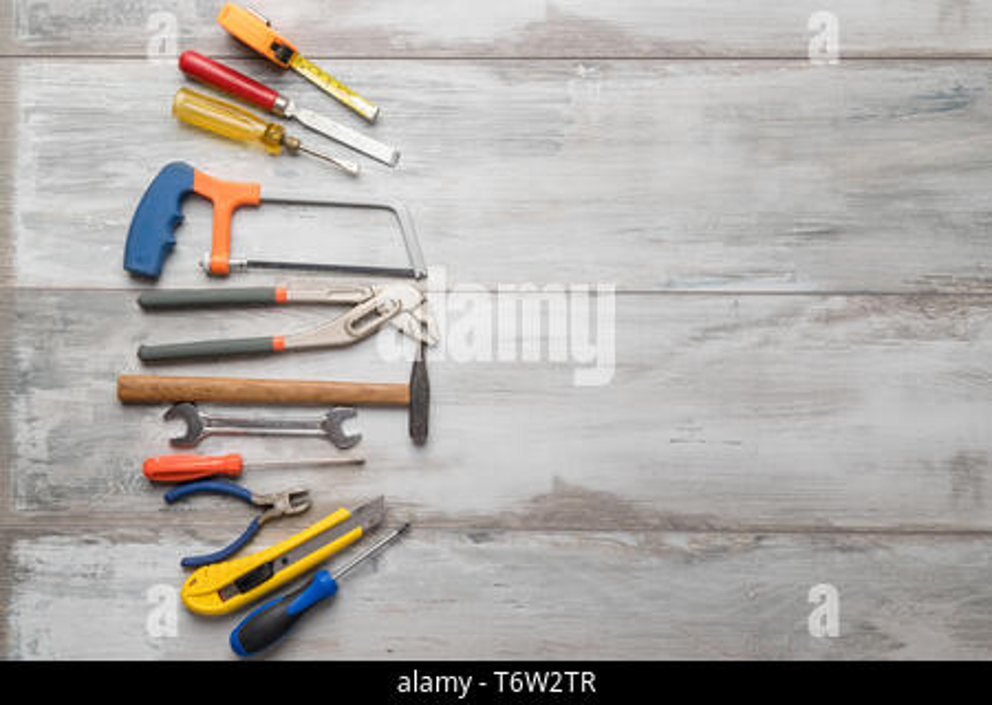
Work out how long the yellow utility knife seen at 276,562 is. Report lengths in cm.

18.3 cm

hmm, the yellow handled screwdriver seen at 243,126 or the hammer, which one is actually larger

the hammer

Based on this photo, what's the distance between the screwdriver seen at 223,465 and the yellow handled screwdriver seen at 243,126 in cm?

28.7 cm

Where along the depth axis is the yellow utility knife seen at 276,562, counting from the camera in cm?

108.8 cm

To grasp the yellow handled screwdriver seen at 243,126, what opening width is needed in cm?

2.5 cm

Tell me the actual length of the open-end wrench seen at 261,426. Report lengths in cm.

16.4 cm

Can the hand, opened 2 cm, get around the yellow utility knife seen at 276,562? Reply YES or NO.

NO

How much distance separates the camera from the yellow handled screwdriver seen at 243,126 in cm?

110.7 cm

